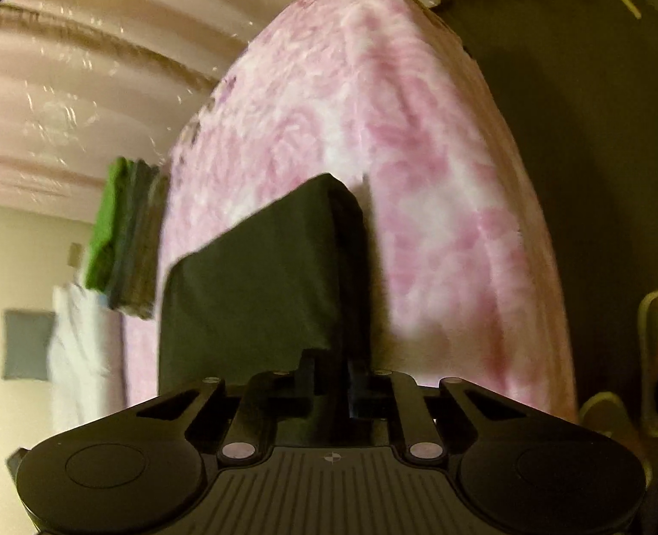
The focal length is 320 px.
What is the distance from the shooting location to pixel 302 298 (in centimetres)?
17.1

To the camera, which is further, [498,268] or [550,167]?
[550,167]

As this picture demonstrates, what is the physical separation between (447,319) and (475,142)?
0.108m

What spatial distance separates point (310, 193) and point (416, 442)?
157 millimetres

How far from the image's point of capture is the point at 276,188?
29.9 centimetres

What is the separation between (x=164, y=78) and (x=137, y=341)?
0.936 meters

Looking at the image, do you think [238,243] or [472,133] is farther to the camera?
[238,243]

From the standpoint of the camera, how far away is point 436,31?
0.798 ft

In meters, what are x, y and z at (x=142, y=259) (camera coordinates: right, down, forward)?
(-0.371, -0.020, 0.559)

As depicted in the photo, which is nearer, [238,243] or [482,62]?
[238,243]

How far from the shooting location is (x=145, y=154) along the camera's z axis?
4.346 ft

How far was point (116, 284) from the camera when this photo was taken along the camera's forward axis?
0.517 m

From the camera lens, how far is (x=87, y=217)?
165.9 cm

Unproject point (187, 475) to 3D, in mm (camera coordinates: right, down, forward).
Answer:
(-26, 38, 45)

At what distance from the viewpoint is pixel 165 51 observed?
2.538ft

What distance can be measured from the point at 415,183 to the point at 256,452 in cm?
16.4

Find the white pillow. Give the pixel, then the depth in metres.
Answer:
[80,345], 0.953 metres

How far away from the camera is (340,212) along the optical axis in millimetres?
185
